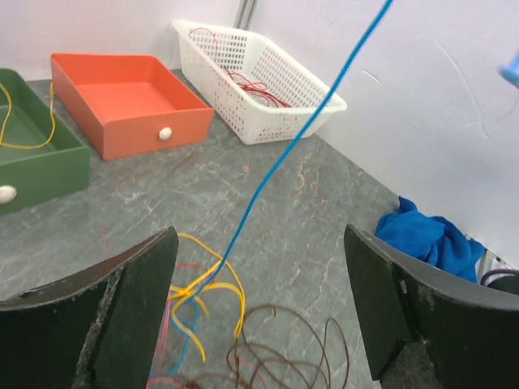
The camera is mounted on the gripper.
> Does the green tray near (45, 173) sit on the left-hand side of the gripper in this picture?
Yep.
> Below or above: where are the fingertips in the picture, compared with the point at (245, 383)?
Above.
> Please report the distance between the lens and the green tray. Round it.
0.35 metres.
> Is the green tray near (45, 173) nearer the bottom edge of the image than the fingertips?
Nope.
